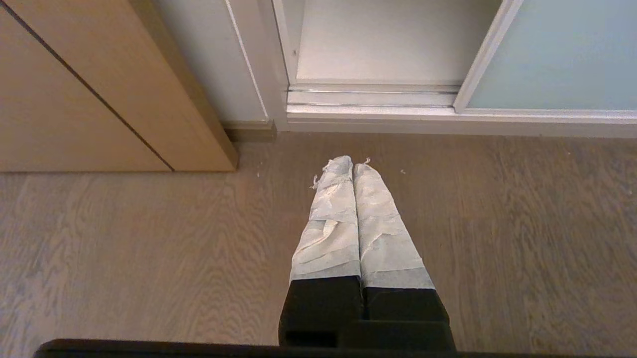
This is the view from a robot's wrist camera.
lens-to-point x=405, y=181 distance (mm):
804
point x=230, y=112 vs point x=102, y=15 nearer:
point x=102, y=15
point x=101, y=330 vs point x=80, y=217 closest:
point x=101, y=330
